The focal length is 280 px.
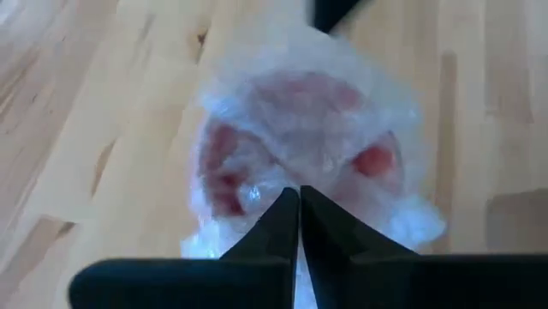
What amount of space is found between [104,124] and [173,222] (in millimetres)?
97

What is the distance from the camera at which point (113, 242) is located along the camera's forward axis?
7.82 inches

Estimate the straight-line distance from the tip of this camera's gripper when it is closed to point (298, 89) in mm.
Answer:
49

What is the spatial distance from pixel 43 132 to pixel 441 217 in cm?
32.1

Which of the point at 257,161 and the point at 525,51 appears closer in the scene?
the point at 257,161

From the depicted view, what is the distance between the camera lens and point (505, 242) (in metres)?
0.22

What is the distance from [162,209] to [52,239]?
3.08 inches

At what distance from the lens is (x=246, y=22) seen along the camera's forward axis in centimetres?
25.3

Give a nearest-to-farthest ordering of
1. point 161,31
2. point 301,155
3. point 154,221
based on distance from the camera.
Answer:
point 301,155
point 154,221
point 161,31

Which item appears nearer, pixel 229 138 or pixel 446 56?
pixel 229 138

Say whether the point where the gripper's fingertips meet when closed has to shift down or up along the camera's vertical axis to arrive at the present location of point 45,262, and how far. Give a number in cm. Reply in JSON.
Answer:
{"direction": "down", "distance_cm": 5.6}

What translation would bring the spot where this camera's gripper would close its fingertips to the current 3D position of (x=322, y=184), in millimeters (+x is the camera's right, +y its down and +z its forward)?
(10, -6, 5)

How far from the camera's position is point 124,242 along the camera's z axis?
19.9 centimetres

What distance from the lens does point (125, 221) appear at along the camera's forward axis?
0.20 m

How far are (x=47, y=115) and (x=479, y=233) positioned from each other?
356mm

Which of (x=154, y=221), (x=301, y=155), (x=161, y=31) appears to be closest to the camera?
(x=301, y=155)

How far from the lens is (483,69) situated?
258 millimetres

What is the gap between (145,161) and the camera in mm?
215

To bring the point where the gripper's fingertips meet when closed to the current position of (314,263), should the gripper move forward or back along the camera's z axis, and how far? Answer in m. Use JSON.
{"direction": "back", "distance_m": 0.030}

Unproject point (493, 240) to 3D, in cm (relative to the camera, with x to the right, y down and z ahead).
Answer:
(17.4, 6.7, 21.6)

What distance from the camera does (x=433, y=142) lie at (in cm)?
23.5

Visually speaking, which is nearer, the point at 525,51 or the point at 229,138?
the point at 229,138

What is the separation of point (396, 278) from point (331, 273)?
2.8 centimetres

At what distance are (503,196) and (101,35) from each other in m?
0.37

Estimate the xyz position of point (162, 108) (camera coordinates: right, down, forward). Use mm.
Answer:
(-90, -38, 227)

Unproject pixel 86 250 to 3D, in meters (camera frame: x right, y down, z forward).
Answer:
(-0.133, 0.067, 0.196)

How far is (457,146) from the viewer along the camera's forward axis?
9.30 inches
